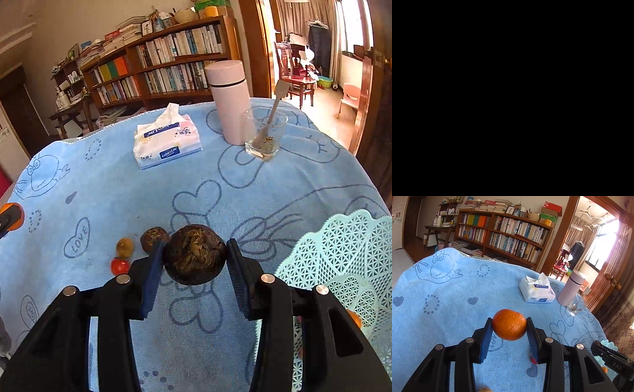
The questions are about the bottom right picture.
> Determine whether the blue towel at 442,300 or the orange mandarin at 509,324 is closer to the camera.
the orange mandarin
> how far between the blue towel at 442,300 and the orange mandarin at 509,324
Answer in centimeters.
They're about 24.2 centimeters apart.
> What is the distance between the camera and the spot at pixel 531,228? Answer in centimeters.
Depth: 109.8 centimeters.
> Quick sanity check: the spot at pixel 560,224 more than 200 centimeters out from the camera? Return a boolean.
false
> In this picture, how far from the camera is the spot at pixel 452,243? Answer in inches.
64.0 inches or so.
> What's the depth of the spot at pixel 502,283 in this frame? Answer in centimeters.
Roughly 39.8 centimeters from the viewpoint.
